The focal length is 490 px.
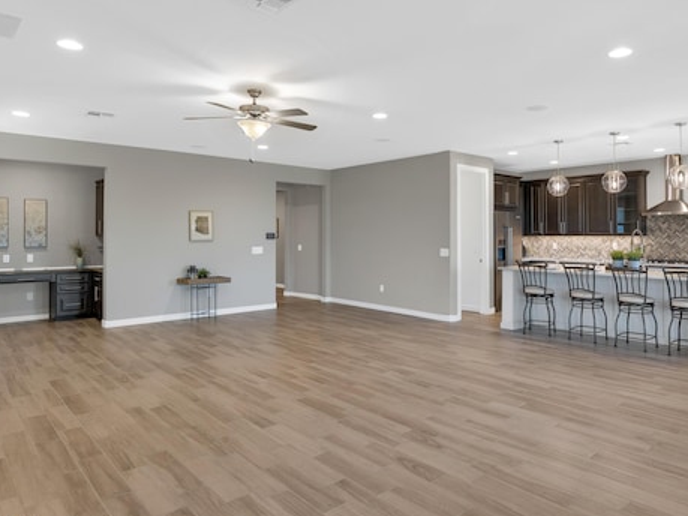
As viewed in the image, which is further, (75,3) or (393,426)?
(393,426)

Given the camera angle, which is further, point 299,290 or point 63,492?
point 299,290

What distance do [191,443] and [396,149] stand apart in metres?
5.60

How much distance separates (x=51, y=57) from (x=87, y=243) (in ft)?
18.6

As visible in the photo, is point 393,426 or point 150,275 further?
point 150,275

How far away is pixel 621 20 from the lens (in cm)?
295

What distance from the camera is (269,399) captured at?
4332mm

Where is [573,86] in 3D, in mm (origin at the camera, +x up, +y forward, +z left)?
(1601, 4323, -2141)

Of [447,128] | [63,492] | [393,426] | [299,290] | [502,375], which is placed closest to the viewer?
[63,492]

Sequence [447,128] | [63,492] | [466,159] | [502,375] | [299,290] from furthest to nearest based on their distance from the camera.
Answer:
[299,290], [466,159], [447,128], [502,375], [63,492]

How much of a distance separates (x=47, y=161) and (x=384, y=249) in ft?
17.8

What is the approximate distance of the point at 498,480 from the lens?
2805mm

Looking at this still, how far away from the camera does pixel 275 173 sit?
9622mm

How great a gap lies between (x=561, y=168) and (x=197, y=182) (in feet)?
23.1

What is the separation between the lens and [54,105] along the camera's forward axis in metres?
5.53

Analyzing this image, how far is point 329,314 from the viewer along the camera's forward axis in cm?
891

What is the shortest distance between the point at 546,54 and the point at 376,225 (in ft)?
19.1

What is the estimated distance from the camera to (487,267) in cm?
852

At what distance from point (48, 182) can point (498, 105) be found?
7509 millimetres

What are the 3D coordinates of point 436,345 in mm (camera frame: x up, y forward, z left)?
(-1112, 6231, -1200)

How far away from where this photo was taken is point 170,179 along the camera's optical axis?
836cm

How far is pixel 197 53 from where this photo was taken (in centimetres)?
378

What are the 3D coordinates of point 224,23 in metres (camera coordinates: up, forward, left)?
(1.54, 3.24, 0.78)
